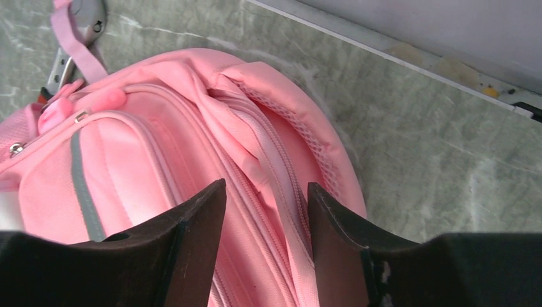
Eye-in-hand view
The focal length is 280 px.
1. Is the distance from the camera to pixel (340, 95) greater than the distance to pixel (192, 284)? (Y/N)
Y.
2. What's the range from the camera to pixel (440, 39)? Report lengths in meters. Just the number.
0.183
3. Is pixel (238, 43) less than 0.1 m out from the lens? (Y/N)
N.
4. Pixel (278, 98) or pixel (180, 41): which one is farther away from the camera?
pixel (180, 41)
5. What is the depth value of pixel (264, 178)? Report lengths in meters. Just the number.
0.150
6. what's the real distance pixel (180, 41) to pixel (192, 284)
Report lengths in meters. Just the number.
0.222
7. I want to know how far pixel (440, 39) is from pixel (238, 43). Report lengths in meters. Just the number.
0.148
